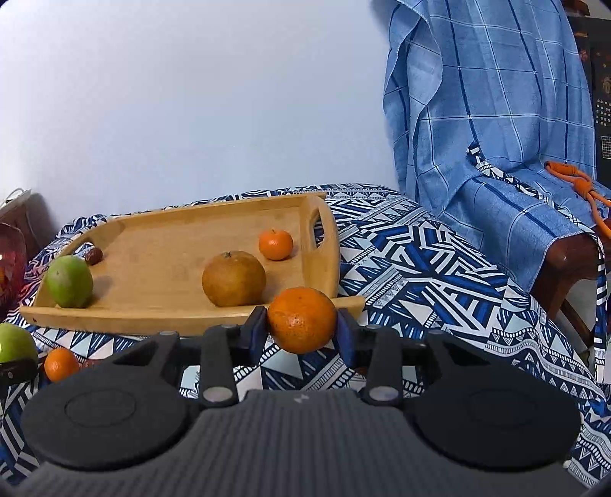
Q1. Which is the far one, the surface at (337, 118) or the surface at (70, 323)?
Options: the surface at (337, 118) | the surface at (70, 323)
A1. the surface at (337, 118)

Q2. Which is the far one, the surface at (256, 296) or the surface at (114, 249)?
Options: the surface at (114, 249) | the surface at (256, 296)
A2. the surface at (114, 249)

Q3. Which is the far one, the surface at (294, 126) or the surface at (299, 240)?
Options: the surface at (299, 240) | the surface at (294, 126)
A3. the surface at (294, 126)

